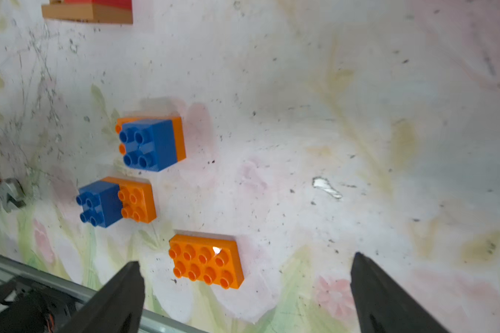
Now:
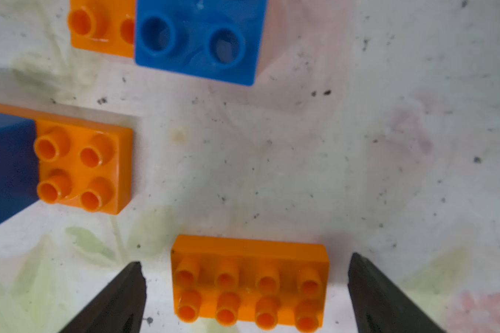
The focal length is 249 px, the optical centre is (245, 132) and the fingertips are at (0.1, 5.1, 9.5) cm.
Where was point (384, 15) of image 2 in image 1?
[224, 124]
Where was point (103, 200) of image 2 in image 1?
[141, 217]
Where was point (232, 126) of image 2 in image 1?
[183, 180]
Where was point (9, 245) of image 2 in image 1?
[123, 238]
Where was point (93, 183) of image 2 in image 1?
[136, 209]
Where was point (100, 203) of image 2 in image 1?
[139, 218]
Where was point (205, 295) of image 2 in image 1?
[185, 265]
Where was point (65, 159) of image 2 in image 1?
[127, 200]
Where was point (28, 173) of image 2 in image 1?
[117, 205]
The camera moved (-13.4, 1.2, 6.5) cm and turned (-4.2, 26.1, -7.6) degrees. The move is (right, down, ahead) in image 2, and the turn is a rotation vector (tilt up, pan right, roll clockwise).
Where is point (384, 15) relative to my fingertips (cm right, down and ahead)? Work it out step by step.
In image 1: (224, 124)
Lens distortion: small
With the camera's turn undone = (224, 124) rotated by (4.2, -26.1, 7.6) degrees = (99, 91)
Shift in x = 99 - 384 = -285 px
Pixels from centre = 99 - 245 = -146 px
Depth = (focal length * move right - pixels from centre * move ahead) / shift = (249 * (-13.4) - (-146) * 6.5) / (-285) = (-3336.6 - (-949)) / (-285) = -2387.6 / (-285) = 8.4 cm
Right of the camera ≈ 4.7 cm
Down from the camera ≈ -3.7 cm
Offset = (right, down, depth) - fingertips = (4.7, -3.7, 8.4) - (0.1, 5.1, 9.5) = (4.6, -8.8, -1.1) cm
Between the fingers? no
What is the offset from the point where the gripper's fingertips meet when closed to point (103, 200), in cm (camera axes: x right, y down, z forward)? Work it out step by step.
In image 1: (141, 217)
Lens distortion: small
With the camera's turn undone = (141, 217) rotated by (4.2, -26.1, 7.6) degrees = (-49, 198)
Shift in x = -49 - 103 = -152 px
Pixels from centre = -49 - 245 = -294 px
Depth = (focal length * move right - pixels from centre * move ahead) / shift = (249 * (-13.4) - (-294) * 6.5) / (-152) = (-3336.6 - (-1911)) / (-152) = -1425.6 / (-152) = 9.4 cm
Right of the camera ≈ -5.4 cm
Down from the camera ≈ 2.4 cm
Offset = (right, down, depth) - fingertips = (-5.4, 2.4, 9.4) - (0.1, 5.1, 9.5) = (-5.5, -2.7, -0.1) cm
Between the fingers? no
